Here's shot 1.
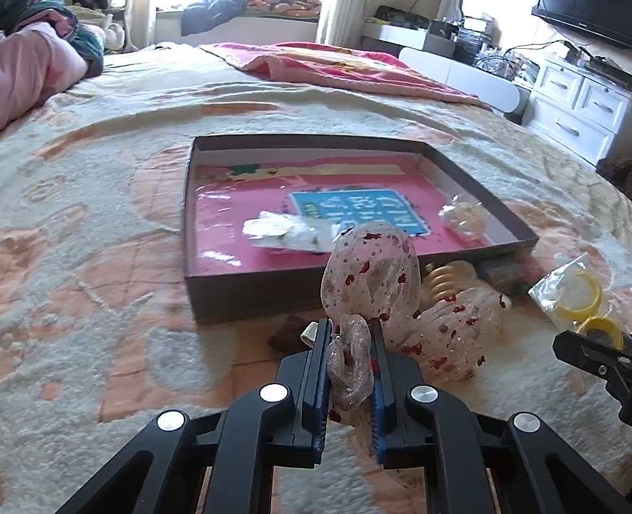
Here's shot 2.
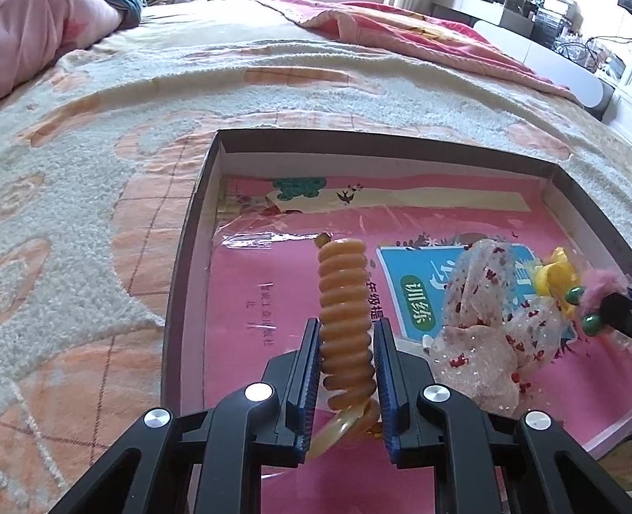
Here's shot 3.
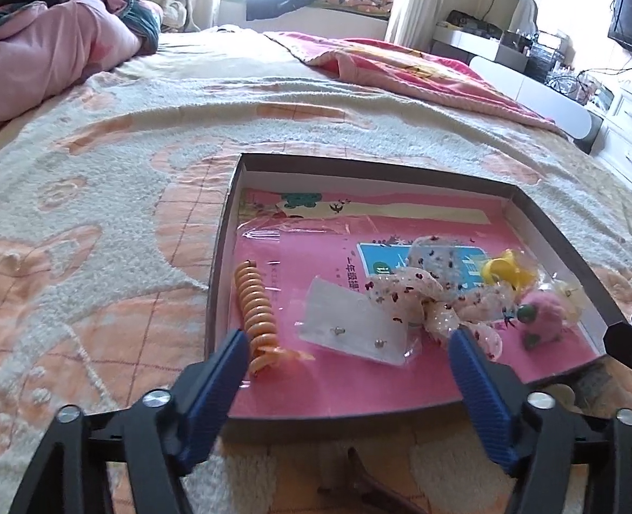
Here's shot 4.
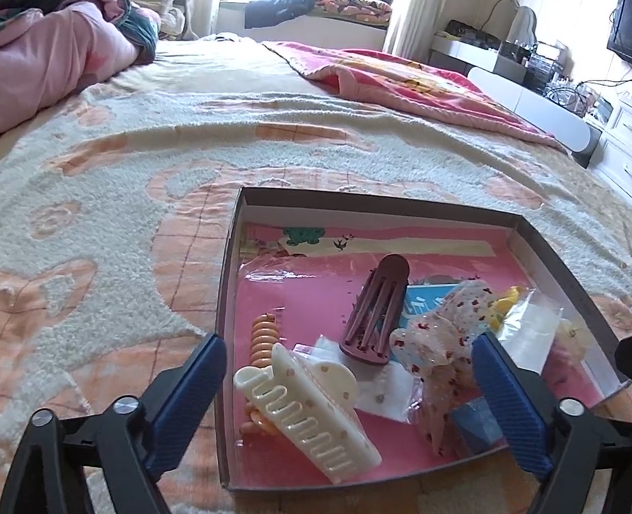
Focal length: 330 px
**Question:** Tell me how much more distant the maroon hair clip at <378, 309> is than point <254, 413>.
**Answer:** About 2.6 inches further away.

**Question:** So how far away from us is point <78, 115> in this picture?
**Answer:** 17.5 inches, roughly.

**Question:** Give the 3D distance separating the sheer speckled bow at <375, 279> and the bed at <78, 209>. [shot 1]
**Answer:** 12.4 inches

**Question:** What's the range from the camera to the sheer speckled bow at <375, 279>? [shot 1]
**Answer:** I'd say 5.1 inches.

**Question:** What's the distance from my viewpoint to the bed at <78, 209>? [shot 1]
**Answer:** I'd say 11.0 inches.

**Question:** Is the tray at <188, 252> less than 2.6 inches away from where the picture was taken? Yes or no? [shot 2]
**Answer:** No

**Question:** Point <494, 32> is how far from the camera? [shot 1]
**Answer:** Close to 67.1 inches.

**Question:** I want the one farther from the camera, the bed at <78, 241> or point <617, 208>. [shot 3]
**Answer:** Point <617, 208> is more distant.

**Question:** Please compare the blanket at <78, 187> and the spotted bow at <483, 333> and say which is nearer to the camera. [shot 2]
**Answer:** That would be the spotted bow.

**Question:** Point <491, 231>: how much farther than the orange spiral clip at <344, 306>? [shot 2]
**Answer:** 4.3 inches behind.

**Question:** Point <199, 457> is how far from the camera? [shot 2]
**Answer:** Depth: 2.6 inches.

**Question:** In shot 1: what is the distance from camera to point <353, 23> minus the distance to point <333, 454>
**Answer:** Depth difference is 88.0 inches.

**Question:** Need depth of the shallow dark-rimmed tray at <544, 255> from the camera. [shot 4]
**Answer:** It's about 11.2 inches away.

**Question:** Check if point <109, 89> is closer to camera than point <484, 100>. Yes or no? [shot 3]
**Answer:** Yes

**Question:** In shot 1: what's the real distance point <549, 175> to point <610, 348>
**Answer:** Just about 22.2 inches.

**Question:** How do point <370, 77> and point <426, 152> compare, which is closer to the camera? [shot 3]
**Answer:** point <426, 152>

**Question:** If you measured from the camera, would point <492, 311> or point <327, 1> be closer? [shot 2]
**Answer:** Point <492, 311> is closest.

